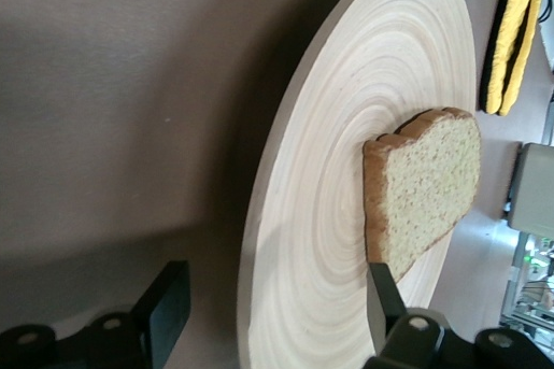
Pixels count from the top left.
Question: For the next grasp on the bread located at (421, 168), shift left or shift right?
Answer: Going by the photo, right.

Question: depth of the pale round plate located at (389, 57)
In mm, please.
Answer: 271 millimeters.

Question: Give the lateral move that would center the gripper on the pale round plate located at (389, 57). In mm, please.
Answer: Approximately 66 millimeters to the right.

Question: What's the depth of the bread located at (421, 168) in this frame (mm)?
Answer: About 319 millimeters.

